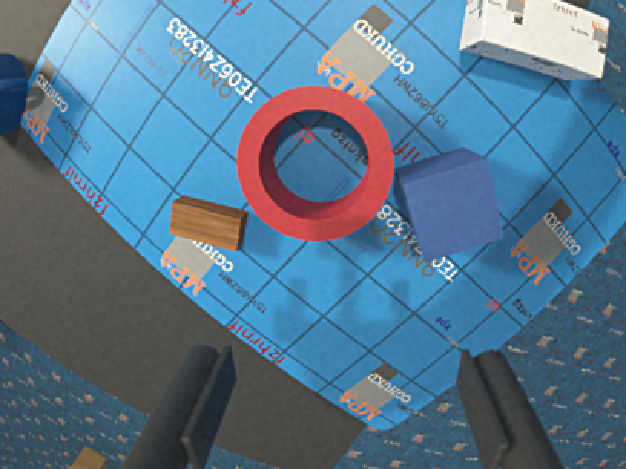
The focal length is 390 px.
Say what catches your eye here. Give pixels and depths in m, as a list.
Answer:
- block (450,203): 0.242 m
- box (534,31): 0.197 m

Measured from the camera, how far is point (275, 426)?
0.412 meters

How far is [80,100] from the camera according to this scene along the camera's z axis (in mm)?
307

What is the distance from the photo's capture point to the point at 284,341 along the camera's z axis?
1.197ft

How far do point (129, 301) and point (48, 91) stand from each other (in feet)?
0.759

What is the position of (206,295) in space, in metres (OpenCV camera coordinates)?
(-0.102, 0.058, 0.358)

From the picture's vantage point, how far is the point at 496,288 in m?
0.322

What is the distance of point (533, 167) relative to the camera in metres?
0.281

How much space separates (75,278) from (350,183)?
31.8 cm

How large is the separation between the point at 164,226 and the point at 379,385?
261mm

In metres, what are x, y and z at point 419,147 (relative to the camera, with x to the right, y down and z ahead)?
(0.083, -0.067, 0.288)

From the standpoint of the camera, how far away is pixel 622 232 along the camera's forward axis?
110.1cm

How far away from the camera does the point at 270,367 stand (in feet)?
1.244

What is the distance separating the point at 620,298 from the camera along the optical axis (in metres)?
1.190
